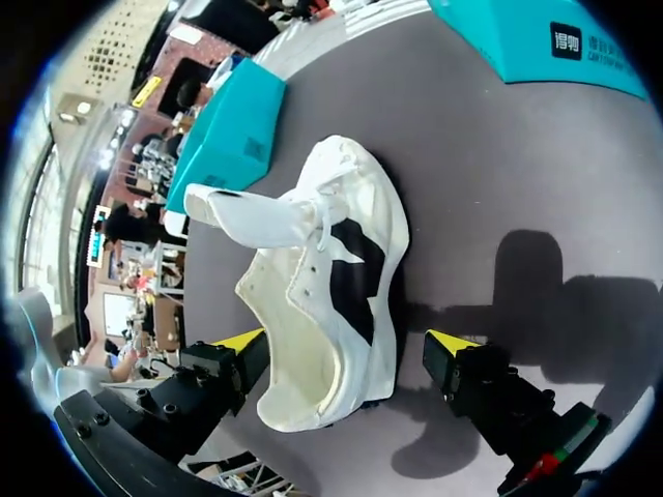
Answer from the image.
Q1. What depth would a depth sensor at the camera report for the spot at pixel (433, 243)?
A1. Its depth is about 190mm.

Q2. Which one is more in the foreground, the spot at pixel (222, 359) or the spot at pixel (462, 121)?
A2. The spot at pixel (222, 359) sits closer.

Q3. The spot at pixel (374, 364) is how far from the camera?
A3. About 166mm.

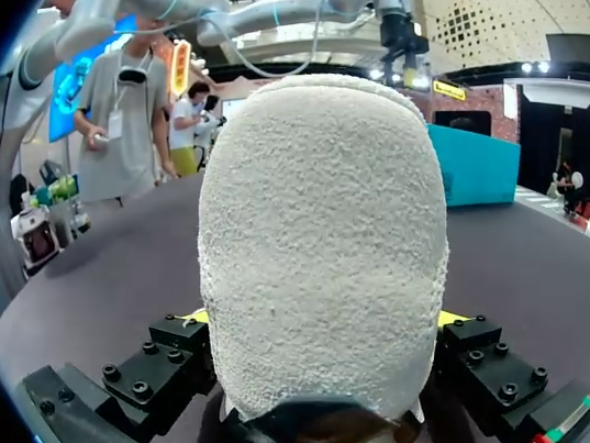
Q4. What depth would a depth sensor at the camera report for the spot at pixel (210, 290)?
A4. Its depth is about 56mm.

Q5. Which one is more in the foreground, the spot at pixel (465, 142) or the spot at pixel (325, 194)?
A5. The spot at pixel (325, 194) sits closer.

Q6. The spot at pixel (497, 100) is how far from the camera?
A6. About 3829mm.

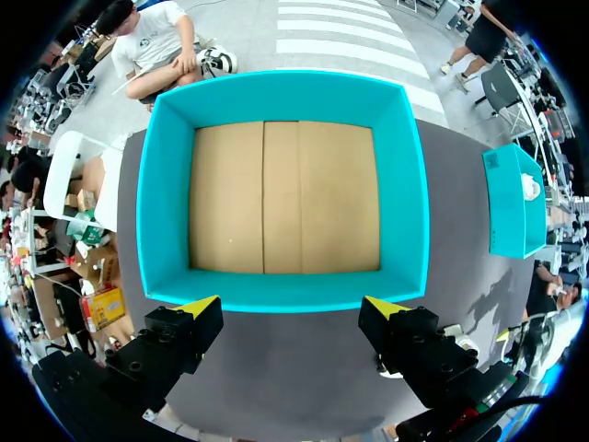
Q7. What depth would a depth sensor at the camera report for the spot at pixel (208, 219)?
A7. Its depth is about 332mm.

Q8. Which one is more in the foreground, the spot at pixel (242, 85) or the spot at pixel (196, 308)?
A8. The spot at pixel (196, 308) sits closer.

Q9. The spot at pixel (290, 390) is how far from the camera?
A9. About 340mm.

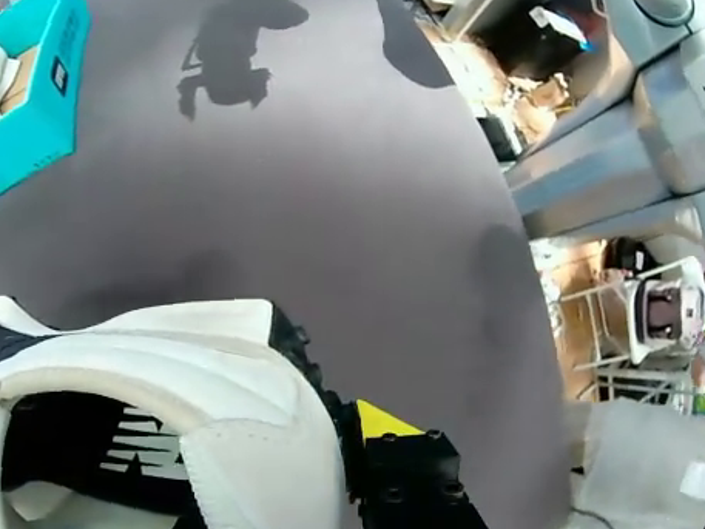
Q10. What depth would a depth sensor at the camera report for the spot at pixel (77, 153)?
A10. Its depth is about 319mm.

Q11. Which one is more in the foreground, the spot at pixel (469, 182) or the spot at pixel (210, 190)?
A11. The spot at pixel (210, 190) sits closer.

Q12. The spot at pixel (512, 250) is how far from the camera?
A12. About 485mm.

